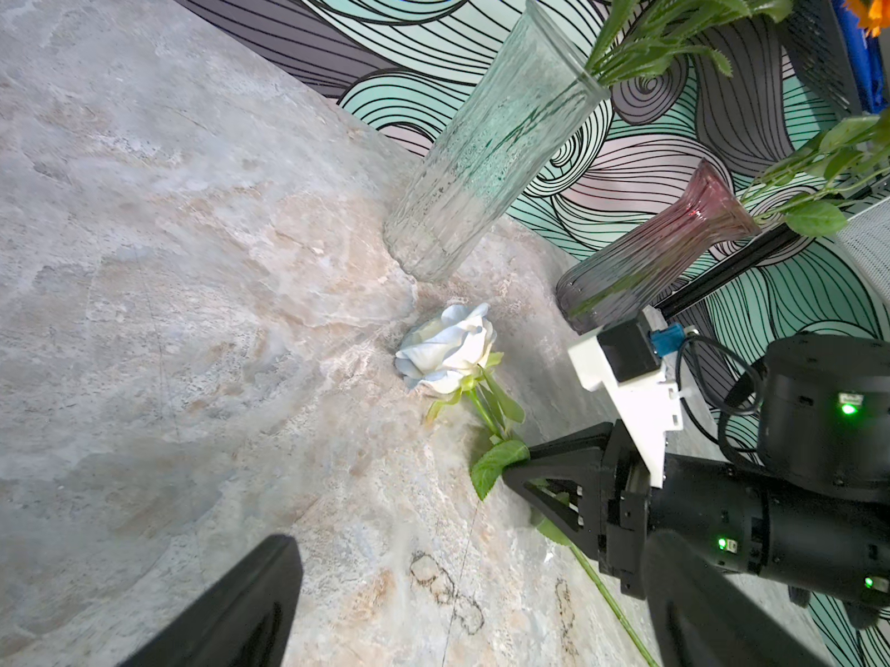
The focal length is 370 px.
Query: If the aim is to nudge the purple vase so it ends up further from the white rose at <446, 348>, should the gripper contact the purple vase on its left or right side from the camera's perspective?
[A] left
[B] right
Result: A
Query: Counting pixel columns from the left edge, does the white rose at <446, 348> sit in a higher-numbered column than the purple vase?
[A] yes
[B] no
Result: B
Query: A time-of-flight sensor at the camera times light round trips. Which gives the longer round trip: the purple vase or the white rose at <446, 348>?
[A] the purple vase
[B] the white rose
Result: A
Query: Which direction should the purple vase be pushed, away from the camera or toward the camera, so it ends up the same distance from the lens as the white rose at <446, 348>?
[A] away from the camera
[B] toward the camera
Result: B
